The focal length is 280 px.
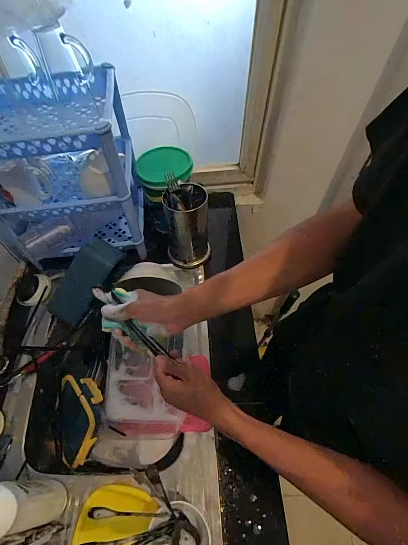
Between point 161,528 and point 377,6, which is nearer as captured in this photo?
point 161,528

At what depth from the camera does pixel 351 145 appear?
0.722 metres

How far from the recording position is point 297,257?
0.386 m

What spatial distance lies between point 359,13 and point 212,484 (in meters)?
0.920

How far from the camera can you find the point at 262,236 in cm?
92.3

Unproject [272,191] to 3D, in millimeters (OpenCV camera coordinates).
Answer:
(194, -225, 853)

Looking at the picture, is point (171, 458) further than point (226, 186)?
No

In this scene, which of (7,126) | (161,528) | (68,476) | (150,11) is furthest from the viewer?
(150,11)

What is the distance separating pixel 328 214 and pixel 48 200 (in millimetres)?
551

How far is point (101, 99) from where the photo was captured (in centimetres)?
57.3

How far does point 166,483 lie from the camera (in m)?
0.432

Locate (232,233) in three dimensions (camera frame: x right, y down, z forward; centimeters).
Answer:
(8.2, -10.8, 85.6)

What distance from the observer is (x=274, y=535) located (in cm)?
40.5

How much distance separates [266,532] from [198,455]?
5.98 inches

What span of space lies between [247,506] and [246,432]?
21.5 centimetres

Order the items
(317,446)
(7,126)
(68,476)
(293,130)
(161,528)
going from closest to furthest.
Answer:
(317,446) < (161,528) < (68,476) < (7,126) < (293,130)

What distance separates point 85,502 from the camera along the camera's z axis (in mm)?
408

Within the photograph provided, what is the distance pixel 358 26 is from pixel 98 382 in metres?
0.882

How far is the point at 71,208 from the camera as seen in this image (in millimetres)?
571

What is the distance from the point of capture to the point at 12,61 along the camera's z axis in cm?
49.4

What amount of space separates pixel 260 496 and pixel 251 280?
0.371 metres

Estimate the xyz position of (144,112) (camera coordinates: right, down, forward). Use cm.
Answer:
(-14.2, -35.9, 67.2)

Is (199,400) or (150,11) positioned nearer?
(199,400)
